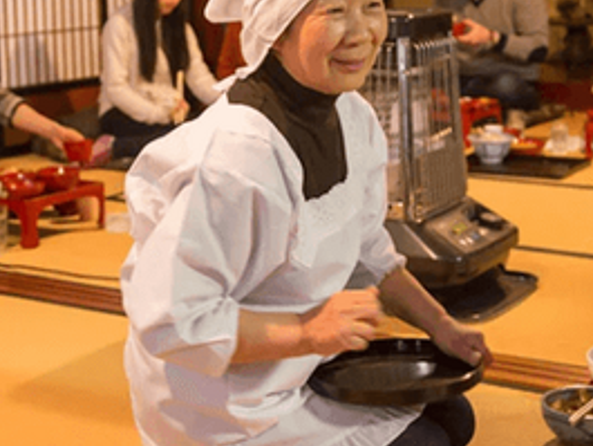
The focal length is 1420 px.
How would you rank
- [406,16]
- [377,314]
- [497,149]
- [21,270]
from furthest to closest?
[497,149]
[21,270]
[406,16]
[377,314]

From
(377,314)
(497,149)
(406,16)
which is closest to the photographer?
(377,314)

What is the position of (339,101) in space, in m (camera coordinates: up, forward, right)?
(0.25, 2.92, 0.09)

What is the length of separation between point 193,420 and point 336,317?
0.43 metres

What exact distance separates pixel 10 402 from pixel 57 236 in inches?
70.9

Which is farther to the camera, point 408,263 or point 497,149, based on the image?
point 497,149

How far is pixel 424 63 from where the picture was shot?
13.2 ft

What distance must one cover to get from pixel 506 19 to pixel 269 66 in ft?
15.7

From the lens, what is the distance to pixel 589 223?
5227mm

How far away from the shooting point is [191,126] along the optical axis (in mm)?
2699

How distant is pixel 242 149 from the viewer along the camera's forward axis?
260 centimetres

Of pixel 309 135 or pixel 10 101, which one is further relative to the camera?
pixel 10 101

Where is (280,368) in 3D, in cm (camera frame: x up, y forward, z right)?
(-28, 271, -3)

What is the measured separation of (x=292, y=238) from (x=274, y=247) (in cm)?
6

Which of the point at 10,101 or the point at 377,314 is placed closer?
the point at 377,314

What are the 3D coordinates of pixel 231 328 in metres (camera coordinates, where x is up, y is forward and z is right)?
(-0.19, 2.54, -0.12)

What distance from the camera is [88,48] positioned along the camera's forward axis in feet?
25.8

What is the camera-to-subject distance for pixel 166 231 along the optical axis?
8.34 ft

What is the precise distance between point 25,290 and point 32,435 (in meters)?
1.28

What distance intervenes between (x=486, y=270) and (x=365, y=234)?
4.51ft

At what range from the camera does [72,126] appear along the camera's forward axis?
721cm

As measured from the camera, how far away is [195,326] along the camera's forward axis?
99.4 inches

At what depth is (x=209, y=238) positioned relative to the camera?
255cm
